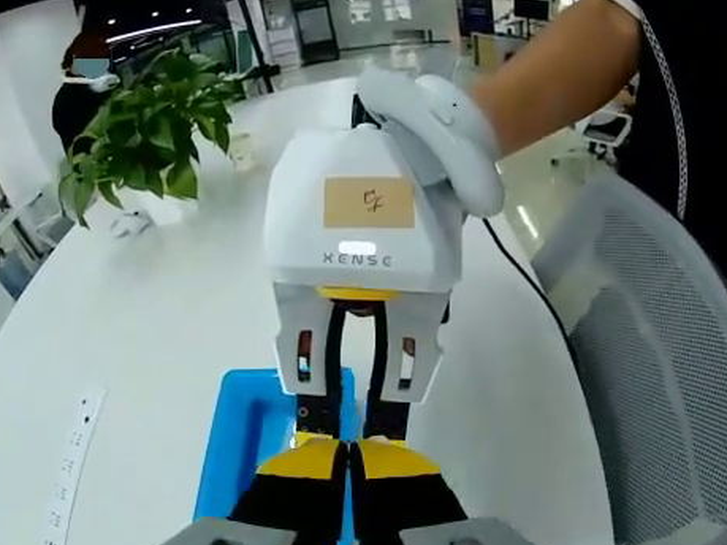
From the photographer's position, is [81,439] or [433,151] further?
[81,439]

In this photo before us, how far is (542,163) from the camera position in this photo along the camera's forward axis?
2.133 m

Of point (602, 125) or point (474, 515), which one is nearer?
point (474, 515)

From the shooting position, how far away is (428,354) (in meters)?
0.160

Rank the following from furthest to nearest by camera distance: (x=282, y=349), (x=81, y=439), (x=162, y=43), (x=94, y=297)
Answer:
(x=162, y=43) → (x=94, y=297) → (x=81, y=439) → (x=282, y=349)

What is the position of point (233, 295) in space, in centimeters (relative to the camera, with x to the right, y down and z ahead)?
(-17.8, 3.0, 43.5)

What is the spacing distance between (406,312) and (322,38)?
6.818 m

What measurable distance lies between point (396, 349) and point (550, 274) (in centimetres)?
32.4

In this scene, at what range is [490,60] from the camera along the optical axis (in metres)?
3.996

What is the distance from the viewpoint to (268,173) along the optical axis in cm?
70.8

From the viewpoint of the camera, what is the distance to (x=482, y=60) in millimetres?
4101

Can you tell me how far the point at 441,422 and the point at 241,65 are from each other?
179.9cm

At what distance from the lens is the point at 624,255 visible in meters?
0.283

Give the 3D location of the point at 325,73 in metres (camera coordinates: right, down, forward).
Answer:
(-0.591, -3.337, 4.878)

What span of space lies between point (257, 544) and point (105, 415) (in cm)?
42.1

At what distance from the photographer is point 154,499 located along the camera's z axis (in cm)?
22.9

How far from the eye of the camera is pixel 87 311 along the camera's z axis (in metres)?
0.457

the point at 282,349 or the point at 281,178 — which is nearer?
the point at 281,178

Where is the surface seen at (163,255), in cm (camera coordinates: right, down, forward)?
(-36.5, -3.5, 53.7)

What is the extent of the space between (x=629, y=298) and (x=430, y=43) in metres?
6.541

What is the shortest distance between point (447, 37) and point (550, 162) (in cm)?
451.5

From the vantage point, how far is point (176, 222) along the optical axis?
24.45 inches

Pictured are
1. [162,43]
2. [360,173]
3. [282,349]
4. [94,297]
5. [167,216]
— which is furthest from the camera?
[162,43]
